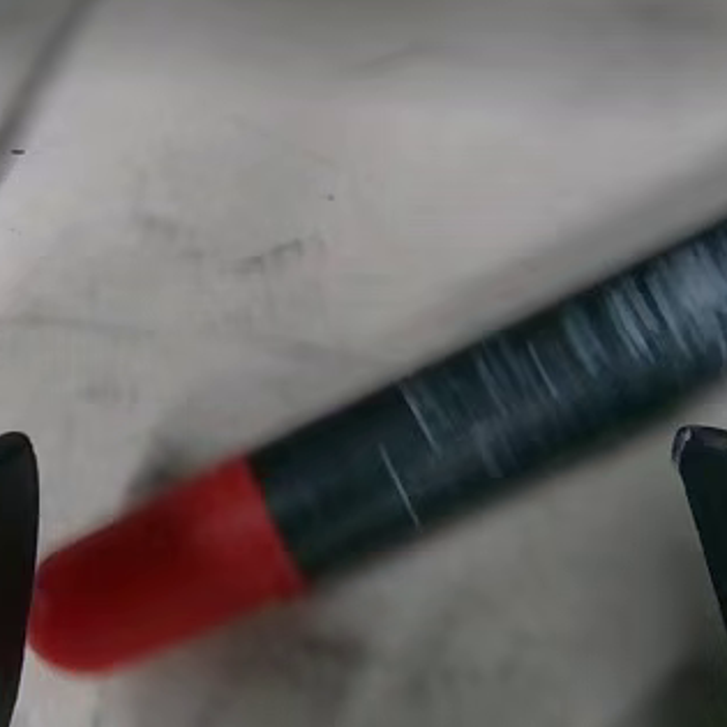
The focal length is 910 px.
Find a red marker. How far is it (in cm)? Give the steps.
Pixel: (518, 405)
Edges: (491, 336), (554, 467)
Size in the image = √((554 − 491)² + (467 − 336)²) = 145 px
Physical size ≈ 1.7 cm
Distance from the camera = focal length × physical size ÷ size in the image = 910 × 1.7 ÷ 145 = 10.7 cm
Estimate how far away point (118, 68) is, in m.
0.151
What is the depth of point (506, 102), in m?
0.130
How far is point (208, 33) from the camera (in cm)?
14.9
